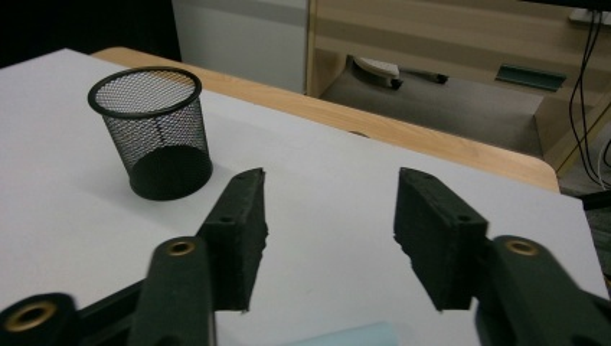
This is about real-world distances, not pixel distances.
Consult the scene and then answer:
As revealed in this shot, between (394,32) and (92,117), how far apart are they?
3.960 ft

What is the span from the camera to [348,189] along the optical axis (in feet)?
1.07

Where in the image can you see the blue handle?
(346, 336)

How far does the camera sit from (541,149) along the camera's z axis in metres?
1.48

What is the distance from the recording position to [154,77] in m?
0.30

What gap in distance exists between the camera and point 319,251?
0.880 feet

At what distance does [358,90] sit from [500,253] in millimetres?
1888

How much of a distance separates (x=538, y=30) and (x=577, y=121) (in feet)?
1.28

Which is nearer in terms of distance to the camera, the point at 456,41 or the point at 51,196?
the point at 51,196

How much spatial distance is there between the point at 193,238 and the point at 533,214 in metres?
0.35

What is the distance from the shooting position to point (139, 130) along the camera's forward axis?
249 millimetres

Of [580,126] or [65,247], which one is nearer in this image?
[65,247]

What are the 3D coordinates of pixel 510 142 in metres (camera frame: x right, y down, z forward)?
(1.011, -0.155, 1.518)

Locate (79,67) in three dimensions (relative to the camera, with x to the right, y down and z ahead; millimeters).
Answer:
(-370, -176, 512)

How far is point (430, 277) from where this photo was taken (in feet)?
0.27

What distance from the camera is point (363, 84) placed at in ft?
6.29

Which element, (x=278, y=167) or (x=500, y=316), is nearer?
(x=500, y=316)

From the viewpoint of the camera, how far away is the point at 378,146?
1.267ft
